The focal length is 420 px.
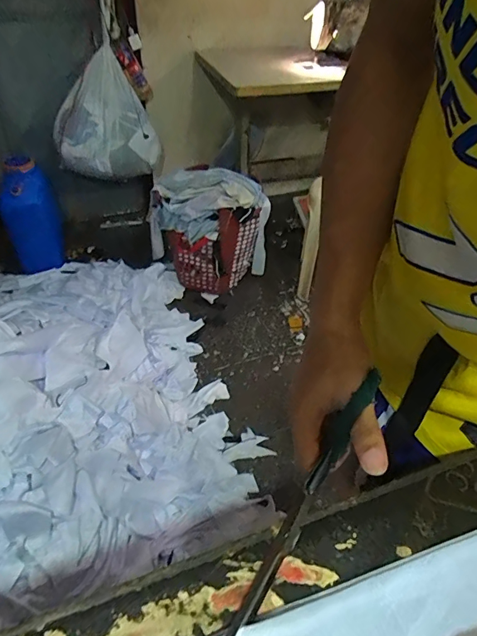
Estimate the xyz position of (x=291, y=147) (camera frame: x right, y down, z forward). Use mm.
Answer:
(273, -883, 2189)

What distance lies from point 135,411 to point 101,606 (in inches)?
33.50

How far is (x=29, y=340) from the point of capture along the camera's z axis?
1.153m

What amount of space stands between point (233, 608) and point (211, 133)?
2189 millimetres

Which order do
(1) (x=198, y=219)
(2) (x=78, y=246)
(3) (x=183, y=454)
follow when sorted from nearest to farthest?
(3) (x=183, y=454) < (1) (x=198, y=219) < (2) (x=78, y=246)

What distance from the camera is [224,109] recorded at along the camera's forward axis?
6.941ft

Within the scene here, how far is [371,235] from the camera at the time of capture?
36.3cm

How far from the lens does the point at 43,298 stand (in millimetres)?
1529

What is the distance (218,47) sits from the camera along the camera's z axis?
6.045ft

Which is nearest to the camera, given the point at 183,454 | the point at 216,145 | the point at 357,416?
the point at 357,416

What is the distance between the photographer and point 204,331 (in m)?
1.601

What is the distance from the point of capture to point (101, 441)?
1.030m

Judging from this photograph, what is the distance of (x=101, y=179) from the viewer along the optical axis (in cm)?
181.4

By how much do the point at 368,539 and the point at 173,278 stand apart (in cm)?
154.6

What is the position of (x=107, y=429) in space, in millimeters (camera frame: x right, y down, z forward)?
(-329, 279, 1059)

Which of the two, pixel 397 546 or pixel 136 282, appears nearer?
pixel 397 546

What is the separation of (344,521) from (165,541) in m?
0.840

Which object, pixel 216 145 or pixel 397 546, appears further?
pixel 216 145

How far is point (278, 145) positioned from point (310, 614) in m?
2.179

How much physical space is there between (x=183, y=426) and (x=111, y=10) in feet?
5.140

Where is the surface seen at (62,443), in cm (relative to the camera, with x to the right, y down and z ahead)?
(-39.6, 28.1, 94.8)

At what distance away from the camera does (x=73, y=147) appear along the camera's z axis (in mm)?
1691

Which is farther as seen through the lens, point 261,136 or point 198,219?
point 261,136
